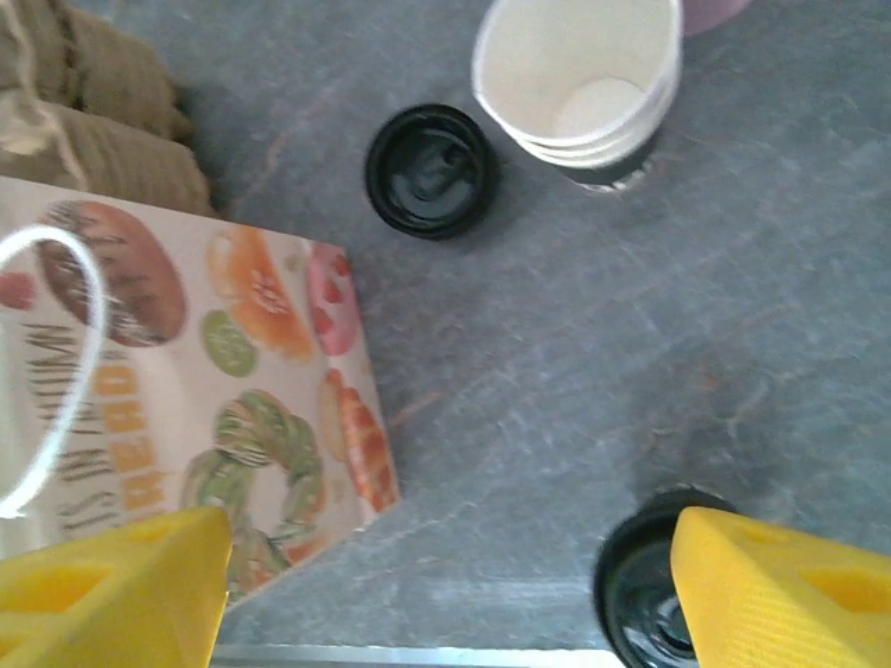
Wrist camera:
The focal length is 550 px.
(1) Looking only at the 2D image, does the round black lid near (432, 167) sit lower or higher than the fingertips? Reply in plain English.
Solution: The round black lid near (432, 167) is higher in the 2D image.
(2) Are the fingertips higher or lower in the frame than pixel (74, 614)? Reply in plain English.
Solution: In the frame, the fingertips appear higher than pixel (74, 614).
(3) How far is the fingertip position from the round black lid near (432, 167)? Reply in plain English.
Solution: My estimate: 33 cm.
